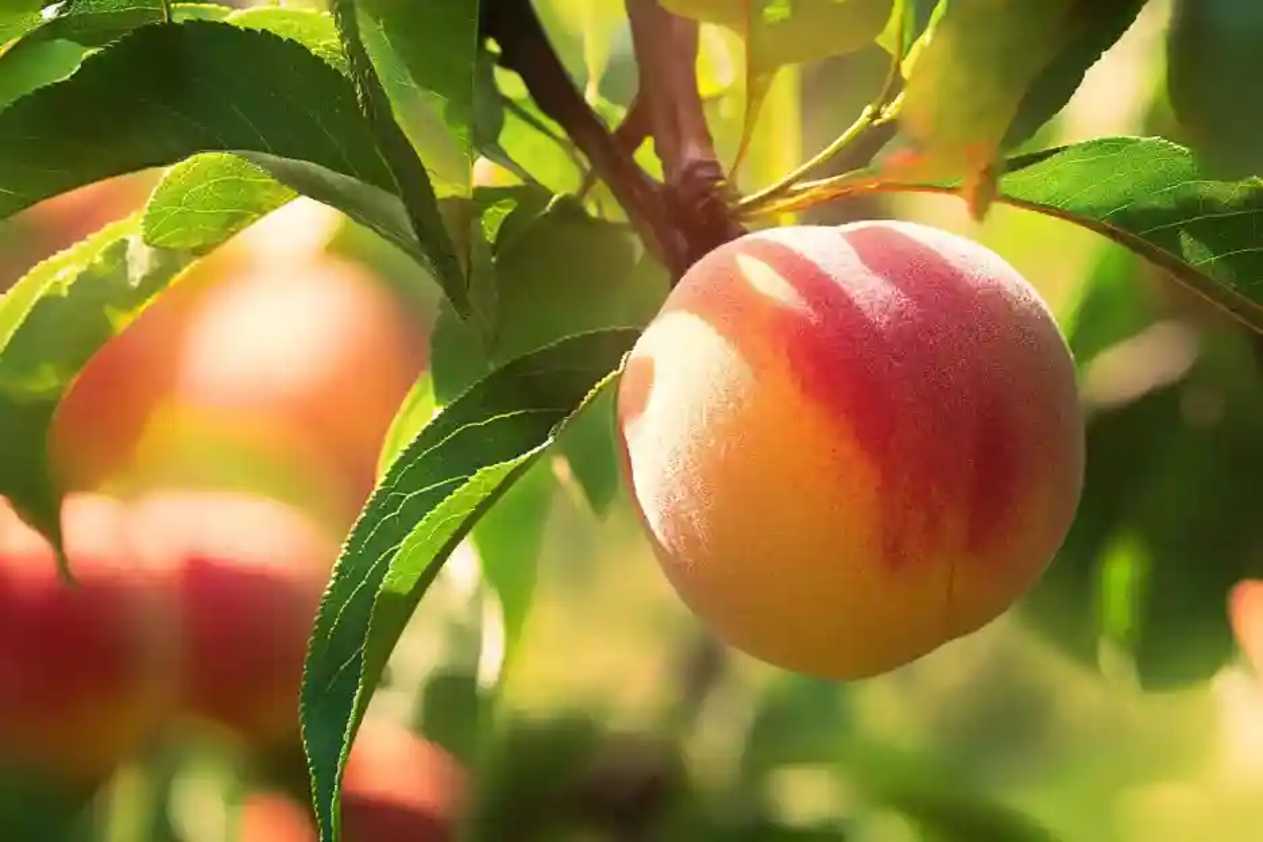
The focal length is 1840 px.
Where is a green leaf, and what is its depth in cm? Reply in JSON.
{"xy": [553, 306], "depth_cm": 34.4}
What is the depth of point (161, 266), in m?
0.322
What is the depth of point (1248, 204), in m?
0.283
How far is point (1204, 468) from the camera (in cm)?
38.9
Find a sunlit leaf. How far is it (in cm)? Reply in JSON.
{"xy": [209, 201], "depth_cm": 30.0}
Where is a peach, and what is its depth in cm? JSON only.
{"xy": [852, 440], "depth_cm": 26.4}
